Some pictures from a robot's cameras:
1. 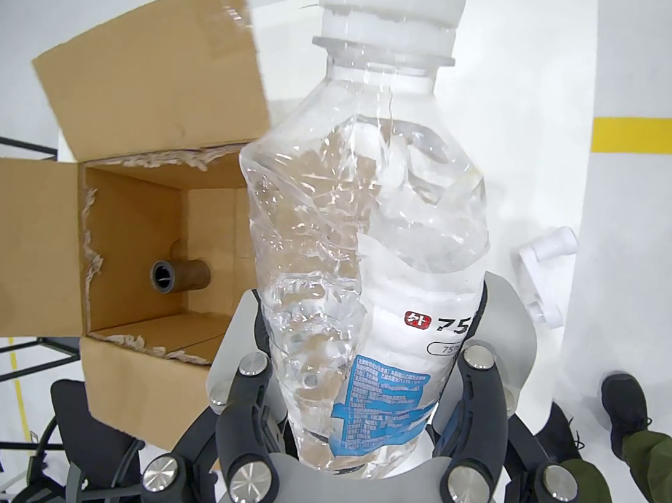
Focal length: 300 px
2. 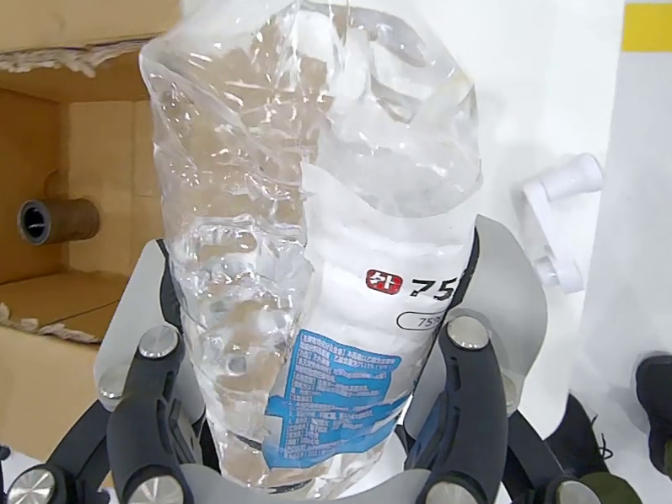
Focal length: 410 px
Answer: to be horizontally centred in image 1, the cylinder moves right.
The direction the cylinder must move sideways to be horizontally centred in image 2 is right.
